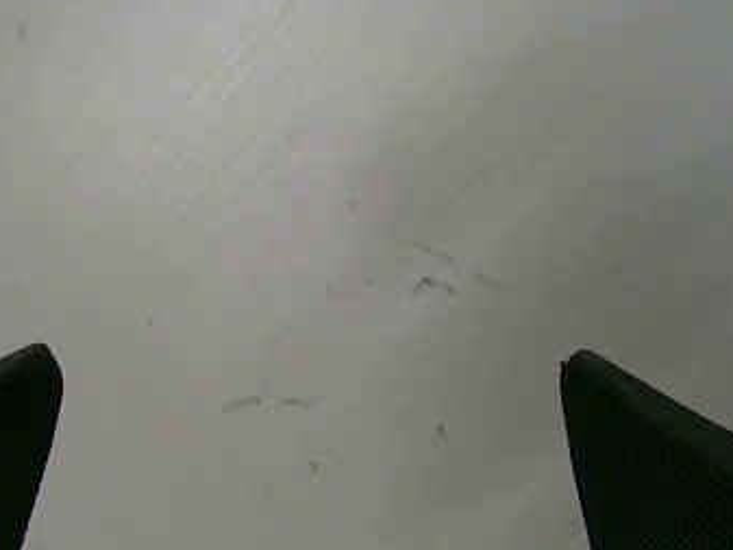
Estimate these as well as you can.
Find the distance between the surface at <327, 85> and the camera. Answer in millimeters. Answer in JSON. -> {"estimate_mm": 291}
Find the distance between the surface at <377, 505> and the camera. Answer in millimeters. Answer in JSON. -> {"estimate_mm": 321}
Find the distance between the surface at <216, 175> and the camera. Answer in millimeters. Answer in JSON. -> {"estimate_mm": 304}
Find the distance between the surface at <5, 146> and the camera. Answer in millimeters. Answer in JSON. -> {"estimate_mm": 315}
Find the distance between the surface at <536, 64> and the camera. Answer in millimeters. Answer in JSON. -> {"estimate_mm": 280}
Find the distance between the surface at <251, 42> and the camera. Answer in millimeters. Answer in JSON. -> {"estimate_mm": 292}
